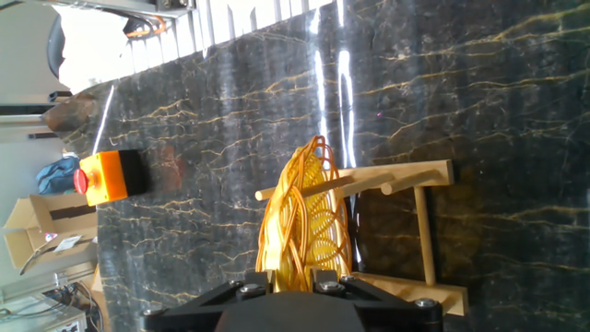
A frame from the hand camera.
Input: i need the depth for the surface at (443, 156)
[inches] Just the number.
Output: 14.7
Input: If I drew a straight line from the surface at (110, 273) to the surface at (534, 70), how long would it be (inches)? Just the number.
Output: 30.7
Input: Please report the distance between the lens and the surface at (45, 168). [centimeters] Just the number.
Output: 182.1
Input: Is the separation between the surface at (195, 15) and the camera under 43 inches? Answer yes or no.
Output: Yes
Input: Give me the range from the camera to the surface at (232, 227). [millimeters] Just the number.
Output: 569
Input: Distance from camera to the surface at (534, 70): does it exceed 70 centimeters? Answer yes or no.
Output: No
